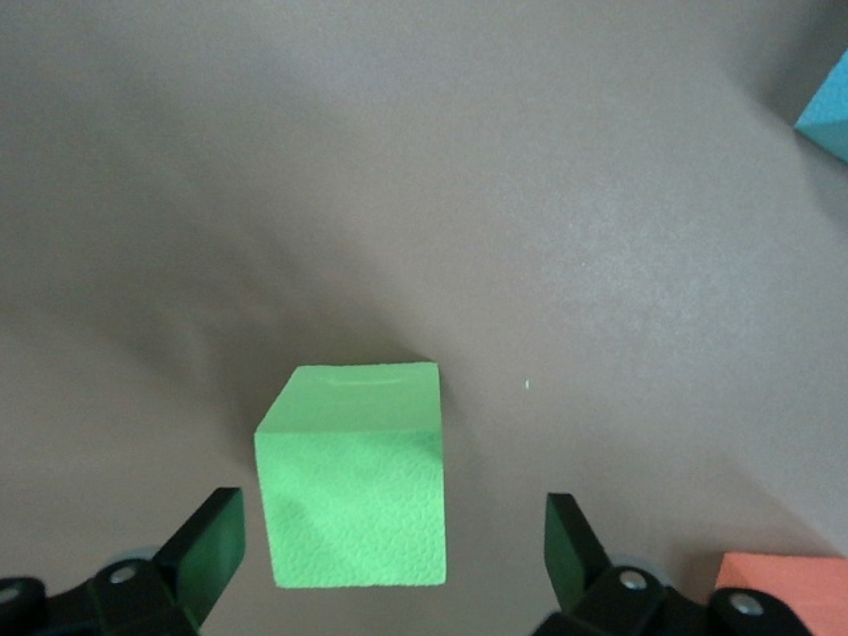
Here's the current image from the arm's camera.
**Question:** In a NumPy image array indexed as img[row, col] with row 0 at the top, is the row index of the light blue block seen at (823, 122) smaller than that of the green block seen at (349, 437)? Format: JSON
**Answer:** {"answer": "yes"}

**Question:** From the camera's view, which side of the light blue block seen at (823, 122) faces away from the green block seen at (349, 437), left or right, so a sideways reach there won't hit the green block seen at (349, 437)? Format: JSON
**Answer:** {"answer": "right"}

**Question:** Treating the image as a 2D array with row 0 at the bottom, is the green block seen at (349, 437) in a higher-numbered row than the light blue block seen at (823, 122)? Format: JSON
**Answer:** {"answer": "no"}

**Question:** If you rotated the image a full 360 degrees, which side of the light blue block seen at (823, 122) would the green block seen at (349, 437) be on, right or left? Format: JSON
**Answer:** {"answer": "left"}

